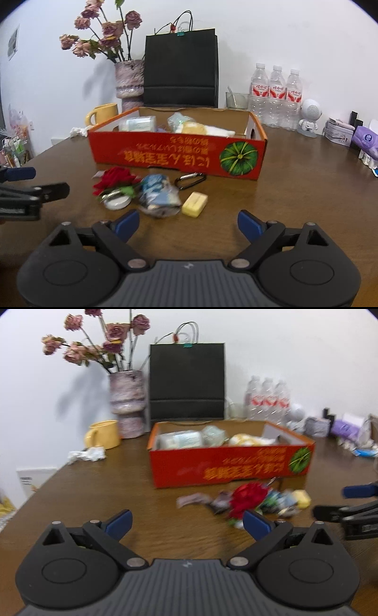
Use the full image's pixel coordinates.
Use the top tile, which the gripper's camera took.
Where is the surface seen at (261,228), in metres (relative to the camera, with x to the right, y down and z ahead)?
(0.044, 0.036, 0.097)

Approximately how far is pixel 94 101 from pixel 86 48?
1.289 feet

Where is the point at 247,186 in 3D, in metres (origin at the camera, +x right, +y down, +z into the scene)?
(0.092, 0.025, 0.267)

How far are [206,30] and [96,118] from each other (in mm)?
489

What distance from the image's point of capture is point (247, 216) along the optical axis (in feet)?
0.39

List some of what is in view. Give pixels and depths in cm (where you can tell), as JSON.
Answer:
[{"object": "crumpled blue-white packet", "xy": [158, 191], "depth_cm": 22.2}, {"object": "glass", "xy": [236, 100]}, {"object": "yellow mug", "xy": [104, 113], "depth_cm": 55.7}, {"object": "red cardboard box", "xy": [179, 156], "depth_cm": 28.5}, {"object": "yellow block", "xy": [195, 203], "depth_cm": 21.5}, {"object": "black paper bag", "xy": [180, 68], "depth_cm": 50.7}]

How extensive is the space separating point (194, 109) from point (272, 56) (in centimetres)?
37.5

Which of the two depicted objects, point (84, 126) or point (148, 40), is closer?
point (148, 40)

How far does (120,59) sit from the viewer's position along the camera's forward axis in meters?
0.52

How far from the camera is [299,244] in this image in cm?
6.3

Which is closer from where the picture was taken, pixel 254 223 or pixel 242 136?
pixel 254 223

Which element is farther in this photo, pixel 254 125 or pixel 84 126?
pixel 84 126

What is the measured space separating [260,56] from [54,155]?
74.8 cm

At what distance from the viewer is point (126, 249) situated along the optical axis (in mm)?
64

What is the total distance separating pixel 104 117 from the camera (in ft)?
1.85

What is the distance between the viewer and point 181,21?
502mm

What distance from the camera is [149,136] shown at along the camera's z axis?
276 millimetres

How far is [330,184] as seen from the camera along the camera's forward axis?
0.26 m
